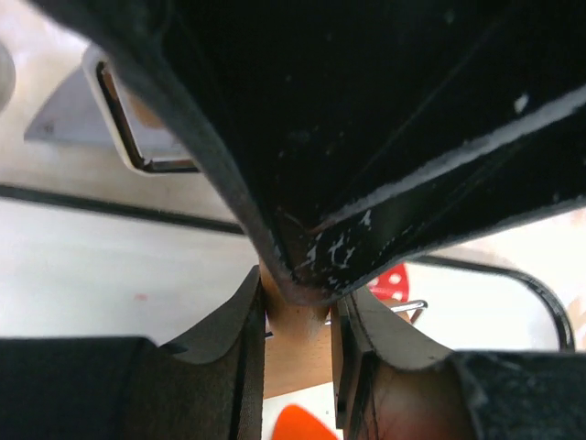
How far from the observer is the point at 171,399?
0.042m

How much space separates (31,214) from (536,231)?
0.290 meters

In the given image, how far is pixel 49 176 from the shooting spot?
0.203 meters

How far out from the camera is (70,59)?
0.215 meters

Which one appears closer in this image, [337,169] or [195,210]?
[337,169]

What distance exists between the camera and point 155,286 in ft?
0.664

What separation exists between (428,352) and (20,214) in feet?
0.669

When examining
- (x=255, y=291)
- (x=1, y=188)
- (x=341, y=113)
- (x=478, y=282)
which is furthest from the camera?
(x=478, y=282)

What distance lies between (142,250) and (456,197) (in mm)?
174

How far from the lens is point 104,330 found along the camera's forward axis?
0.195 metres

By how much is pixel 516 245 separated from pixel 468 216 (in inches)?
8.30

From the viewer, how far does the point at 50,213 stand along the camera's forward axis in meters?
0.200

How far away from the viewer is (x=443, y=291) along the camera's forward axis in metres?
0.228

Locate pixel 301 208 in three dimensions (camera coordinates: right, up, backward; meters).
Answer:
(0.001, 0.002, -0.063)

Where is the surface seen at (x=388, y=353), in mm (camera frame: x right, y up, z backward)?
(18, -25, -73)

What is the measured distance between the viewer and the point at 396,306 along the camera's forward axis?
8.67 inches

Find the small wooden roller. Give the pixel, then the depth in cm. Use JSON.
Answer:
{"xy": [298, 317], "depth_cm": 12.0}
